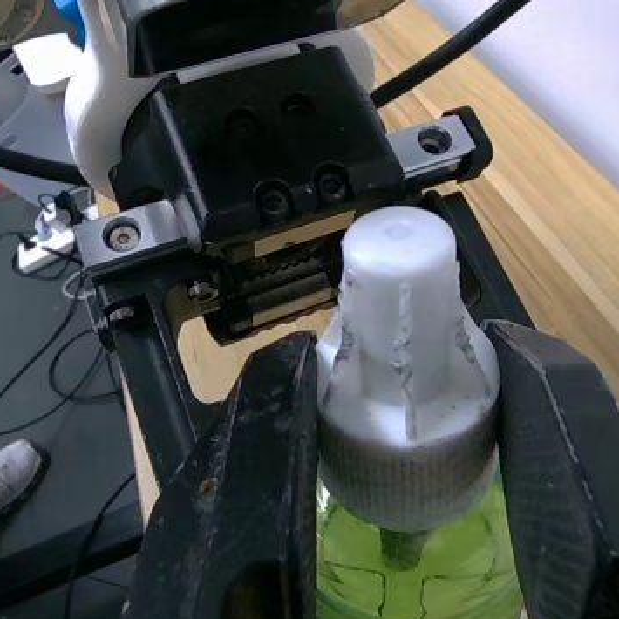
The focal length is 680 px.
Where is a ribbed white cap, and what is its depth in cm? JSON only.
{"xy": [394, 321], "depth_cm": 8.1}
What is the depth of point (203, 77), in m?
0.117
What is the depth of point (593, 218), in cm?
38.8
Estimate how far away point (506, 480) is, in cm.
8.6
